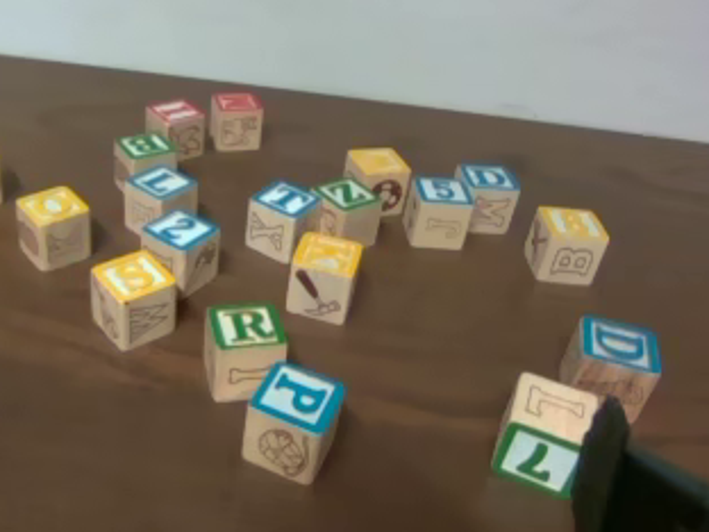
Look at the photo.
Q1. Quick one: depth of the surface at x=385, y=64? Roughly is fine.
A1. 595 mm.

Q2. From this vantage point, how far off is the surface at x=669, y=148? Roughly is fine.
A2. 615 mm.

Q3. What's the depth to the surface at x=682, y=287? Roughly is fine.
A3. 455 mm.

Q4. When you look at this photo, can you tell me which of the two, the surface at x=5, y=167 or the surface at x=362, y=469, is positioned farther away from the camera that took it?
A4. The surface at x=5, y=167.

